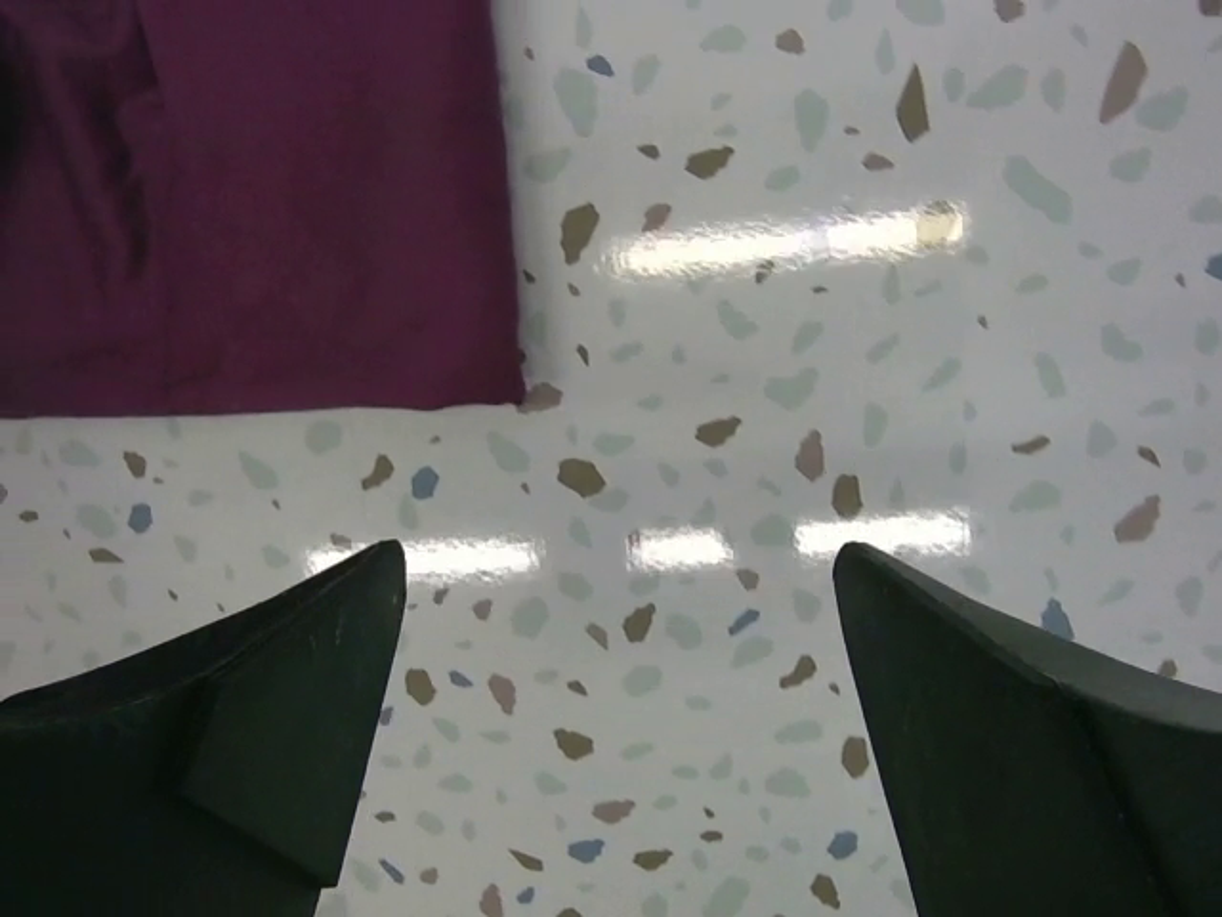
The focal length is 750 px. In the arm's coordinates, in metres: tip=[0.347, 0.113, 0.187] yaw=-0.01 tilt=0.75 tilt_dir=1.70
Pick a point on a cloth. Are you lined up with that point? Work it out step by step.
Cloth: at (256, 191)
Where the gripper would land, going straight down: (677, 459)
Offset right in the picture ≈ -0.157 m
Offset up in the picture ≈ 0.105 m
Picture right, in the arm's axes = (cos(yaw), sin(yaw)) = (cos(-0.01), sin(-0.01)) = (1.000, -0.010)
Picture up, in the arm's axes = (-sin(yaw), cos(yaw)) = (0.010, 1.000)
Move = offset right × picture right + offset up × picture up = -0.157 × (1.000, -0.010) + 0.105 × (0.010, 1.000) = (-0.156, 0.107) m
New position = tip + move = (0.347, 0.113) + (-0.156, 0.107) = (0.191, 0.220) m
Distance to move = √((-0.156)² + 0.107²) = 0.189 m
Lined up (within 0.02 m)? 0.189 ≥ 0.02, so no
